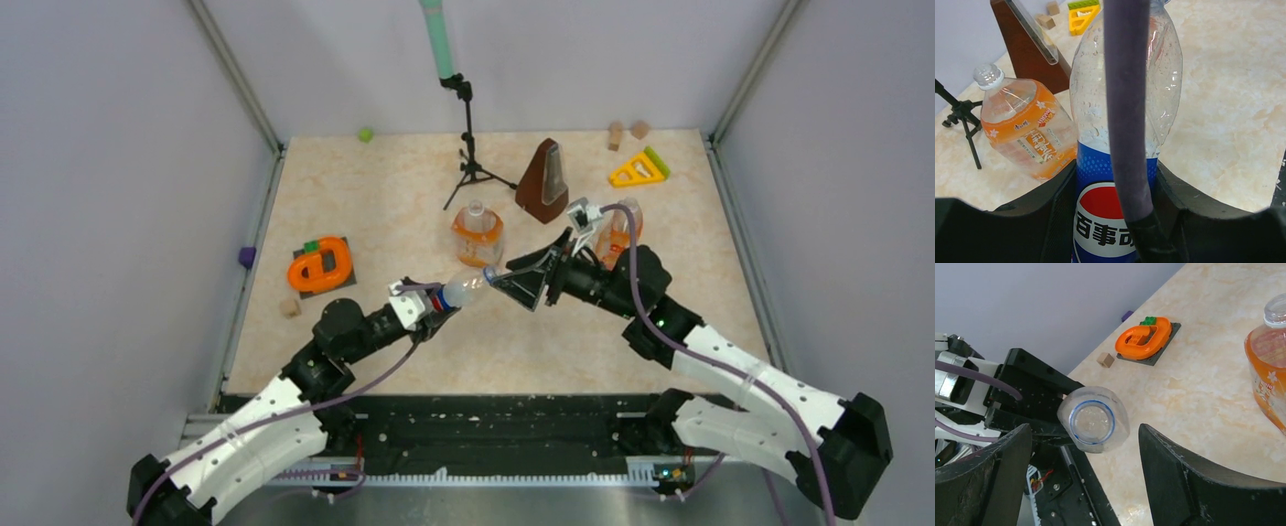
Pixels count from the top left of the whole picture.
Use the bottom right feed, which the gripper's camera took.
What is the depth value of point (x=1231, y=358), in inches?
I'd say 18.2 inches.

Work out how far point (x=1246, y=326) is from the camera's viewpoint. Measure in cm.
It's 48.6 centimetres away.

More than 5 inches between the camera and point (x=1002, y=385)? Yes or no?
yes

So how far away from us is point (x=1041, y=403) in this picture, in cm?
Roughly 26.2 centimetres.

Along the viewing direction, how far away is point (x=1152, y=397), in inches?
That's 20.1 inches.

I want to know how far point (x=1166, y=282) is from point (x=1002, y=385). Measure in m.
It's about 0.678 metres.

